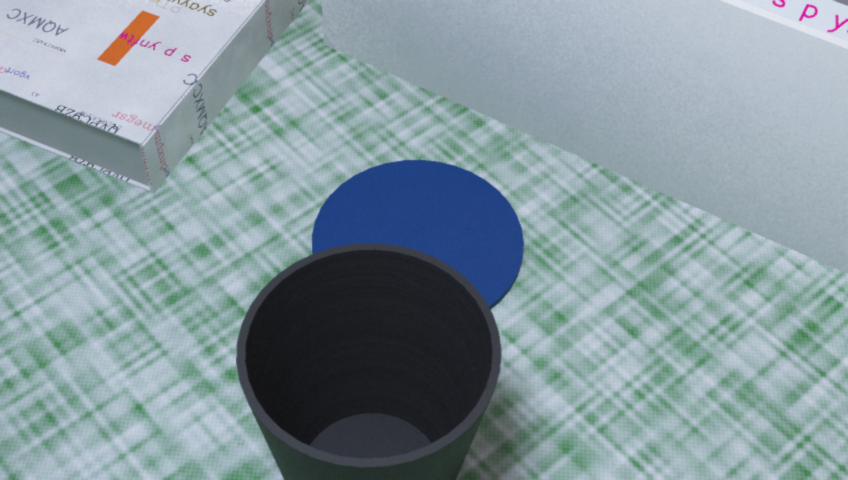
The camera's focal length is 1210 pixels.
From where the camera sits, does the spot at pixel <81, 87> lie nearer than the spot at pixel <426, 320>?
Answer:
Nope.
If I drew a straight line from the cup located at <369, 365> to the spot at pixel <426, 320>, how long would it be (millimetres)? Just the number.
Answer:
40
how far away is the spot at pixel <709, 164> from the spot at pixel <416, 139>
Measure in millimetres. Just the number.
Answer:
142
Depth reading at the spot at pixel <709, 164> (millimetres)? Just the number.
Answer:
550
Which object lies further away from the lens, the cup located at <369, 365> or the spot at pixel <151, 146>?
Answer:
spot at pixel <151, 146>
